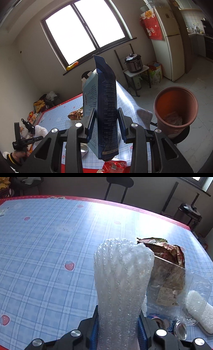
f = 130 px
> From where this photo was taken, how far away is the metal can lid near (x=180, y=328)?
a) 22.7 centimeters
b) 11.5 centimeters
a) 22.7 centimeters
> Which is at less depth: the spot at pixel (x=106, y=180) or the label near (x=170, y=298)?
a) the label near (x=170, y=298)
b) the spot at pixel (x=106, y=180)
a) the label near (x=170, y=298)
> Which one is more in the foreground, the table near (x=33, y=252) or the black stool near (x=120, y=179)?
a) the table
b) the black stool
a) the table
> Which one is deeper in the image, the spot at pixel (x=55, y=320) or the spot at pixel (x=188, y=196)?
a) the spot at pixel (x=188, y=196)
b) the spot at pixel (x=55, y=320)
a) the spot at pixel (x=188, y=196)
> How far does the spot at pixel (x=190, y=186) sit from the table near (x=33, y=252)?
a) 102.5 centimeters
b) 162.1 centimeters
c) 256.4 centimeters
b) 162.1 centimeters
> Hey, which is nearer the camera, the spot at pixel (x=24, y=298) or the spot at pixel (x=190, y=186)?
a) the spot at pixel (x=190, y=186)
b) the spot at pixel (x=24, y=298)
b) the spot at pixel (x=24, y=298)
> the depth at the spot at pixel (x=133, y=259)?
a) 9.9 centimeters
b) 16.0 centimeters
a) 9.9 centimeters
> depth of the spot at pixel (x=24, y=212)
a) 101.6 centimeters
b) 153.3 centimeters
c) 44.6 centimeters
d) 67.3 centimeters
c) 44.6 centimeters
